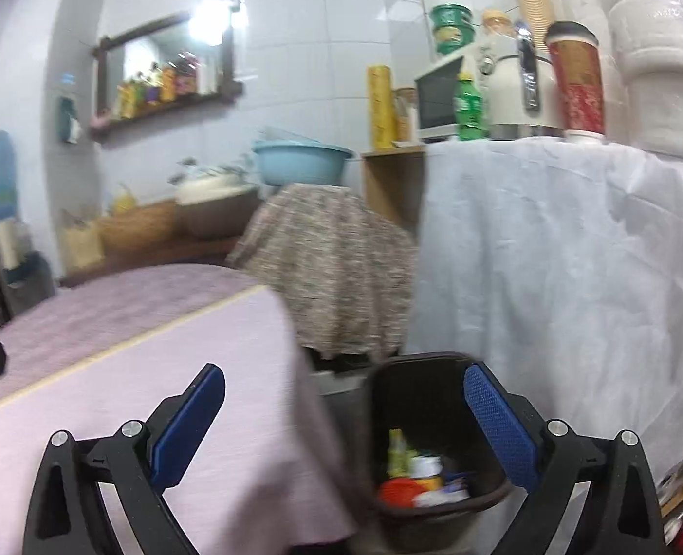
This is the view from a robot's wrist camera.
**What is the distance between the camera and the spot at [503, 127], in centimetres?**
41.7 cm

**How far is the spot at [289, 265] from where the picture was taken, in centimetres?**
89.0 cm

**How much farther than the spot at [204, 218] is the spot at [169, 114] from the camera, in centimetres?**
24.1 cm

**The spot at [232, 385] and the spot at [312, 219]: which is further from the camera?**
the spot at [312, 219]

